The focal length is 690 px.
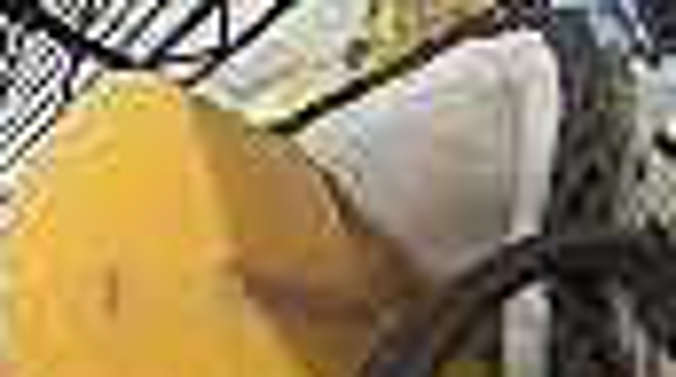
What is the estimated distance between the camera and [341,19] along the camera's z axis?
862mm

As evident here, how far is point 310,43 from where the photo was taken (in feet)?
2.97

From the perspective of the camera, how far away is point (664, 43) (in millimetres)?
398

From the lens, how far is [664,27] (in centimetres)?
40.0
